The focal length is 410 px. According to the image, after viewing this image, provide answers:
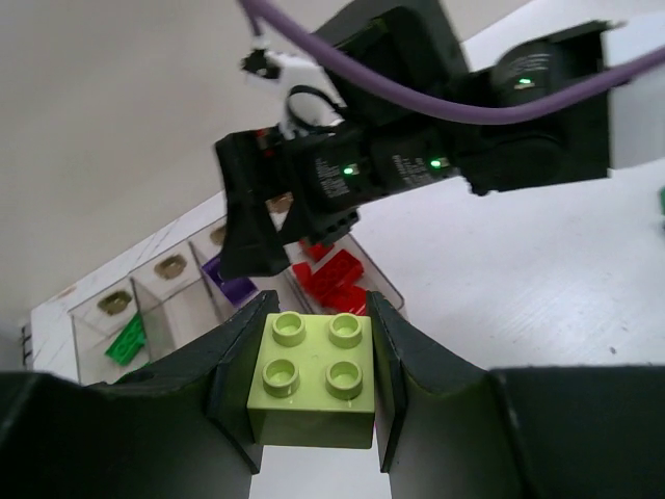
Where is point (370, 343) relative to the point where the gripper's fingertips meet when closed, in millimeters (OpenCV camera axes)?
(16, 9, -35)

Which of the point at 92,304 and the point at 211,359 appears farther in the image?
the point at 92,304

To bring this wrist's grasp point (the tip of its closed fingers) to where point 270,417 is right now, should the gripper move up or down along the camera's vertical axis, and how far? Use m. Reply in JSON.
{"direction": "down", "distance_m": 0.024}

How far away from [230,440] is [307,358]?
29 millimetres

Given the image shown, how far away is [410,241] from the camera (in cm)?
47.3

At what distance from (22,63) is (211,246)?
26.2 cm

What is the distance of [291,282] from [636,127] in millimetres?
359

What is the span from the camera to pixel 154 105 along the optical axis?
495 mm

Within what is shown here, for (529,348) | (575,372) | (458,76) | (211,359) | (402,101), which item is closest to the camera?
(575,372)

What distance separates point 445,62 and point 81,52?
0.402 m

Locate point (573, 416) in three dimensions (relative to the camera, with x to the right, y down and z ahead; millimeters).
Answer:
(18, 12, 31)

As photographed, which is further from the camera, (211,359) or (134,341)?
(134,341)

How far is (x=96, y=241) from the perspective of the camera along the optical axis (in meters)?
0.567

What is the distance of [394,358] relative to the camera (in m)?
0.086

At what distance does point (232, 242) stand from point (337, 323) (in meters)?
0.215

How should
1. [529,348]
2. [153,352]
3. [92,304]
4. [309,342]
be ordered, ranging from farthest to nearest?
[92,304] > [153,352] > [529,348] > [309,342]

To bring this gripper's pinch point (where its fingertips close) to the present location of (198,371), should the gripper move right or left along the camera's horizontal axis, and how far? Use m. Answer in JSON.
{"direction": "left", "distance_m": 0.020}

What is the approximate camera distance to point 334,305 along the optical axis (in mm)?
417

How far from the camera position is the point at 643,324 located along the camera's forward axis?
35.5 cm

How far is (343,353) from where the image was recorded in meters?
0.110

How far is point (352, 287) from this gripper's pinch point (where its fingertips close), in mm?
265

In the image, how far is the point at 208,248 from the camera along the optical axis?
1.647 feet

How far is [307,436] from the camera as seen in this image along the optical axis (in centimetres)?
10.3

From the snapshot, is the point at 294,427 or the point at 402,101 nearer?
the point at 294,427

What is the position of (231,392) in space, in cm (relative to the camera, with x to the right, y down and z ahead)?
(-2.2, 3.0, 8.7)

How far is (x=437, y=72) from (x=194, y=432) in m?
0.212

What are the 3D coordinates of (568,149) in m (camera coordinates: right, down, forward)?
(0.124, -0.056, 0.213)
